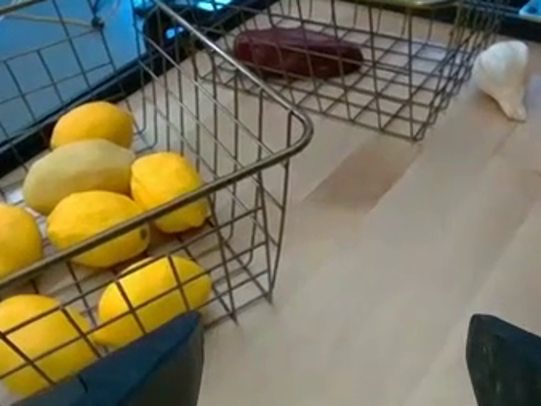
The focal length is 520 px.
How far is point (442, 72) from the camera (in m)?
0.485
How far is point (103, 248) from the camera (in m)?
0.335
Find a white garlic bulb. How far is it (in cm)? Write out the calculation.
Position in the image: (501, 63)
Edges: (499, 104), (500, 41)
Span in the image = √((500 − 499)² + (104 − 41)²) = 63 px
Physical span ≈ 5.1 cm
Depth = focal length × physical span ÷ span in the image = 520 × 5.1 ÷ 63 = 42.1 cm
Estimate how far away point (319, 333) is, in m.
0.311
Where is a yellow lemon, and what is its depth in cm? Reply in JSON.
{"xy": [53, 331], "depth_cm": 27.6}
